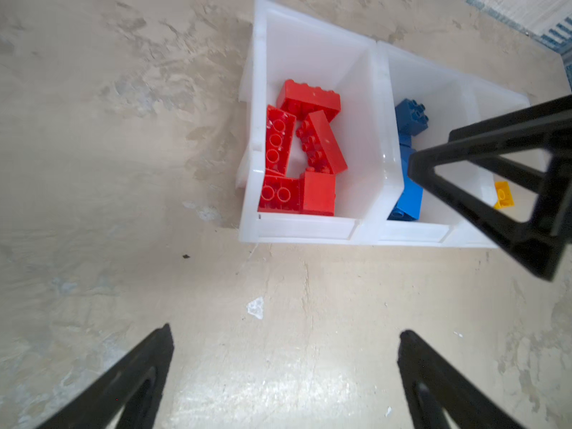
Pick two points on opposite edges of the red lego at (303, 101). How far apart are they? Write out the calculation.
True size ≈ 6.6 cm
Opposite edges: (279, 95), (339, 111)
Size in pixels = √((339 - 279)² + (111 - 95)²) = 62 px
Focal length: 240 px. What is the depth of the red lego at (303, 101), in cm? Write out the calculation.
Distance = focal length · true size / size in pixels = 240 · 6.6 / 62 = 25.5 cm
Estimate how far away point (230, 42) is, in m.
0.272
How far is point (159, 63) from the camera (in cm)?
23.9
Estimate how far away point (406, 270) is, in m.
0.284
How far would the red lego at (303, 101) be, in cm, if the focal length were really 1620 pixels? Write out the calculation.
Distance = focal length · true size / size in pixels = 1620 · 6.6 / 62 = 172.5 cm
